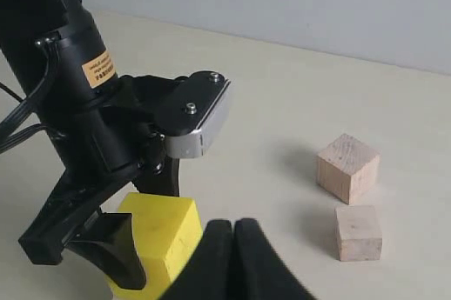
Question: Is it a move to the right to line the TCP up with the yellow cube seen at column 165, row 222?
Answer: nope

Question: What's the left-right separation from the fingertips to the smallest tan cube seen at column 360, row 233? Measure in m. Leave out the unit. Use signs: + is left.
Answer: -0.131

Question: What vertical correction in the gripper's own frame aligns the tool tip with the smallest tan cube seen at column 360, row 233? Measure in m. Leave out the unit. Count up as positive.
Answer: -0.167

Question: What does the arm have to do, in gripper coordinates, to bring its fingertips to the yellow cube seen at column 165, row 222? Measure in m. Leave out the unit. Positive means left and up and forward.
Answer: [0.050, -0.117, 0.202]

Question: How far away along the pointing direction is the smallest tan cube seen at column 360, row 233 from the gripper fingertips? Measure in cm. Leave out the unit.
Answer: 25.9

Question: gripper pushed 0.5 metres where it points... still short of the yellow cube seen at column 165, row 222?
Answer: nope

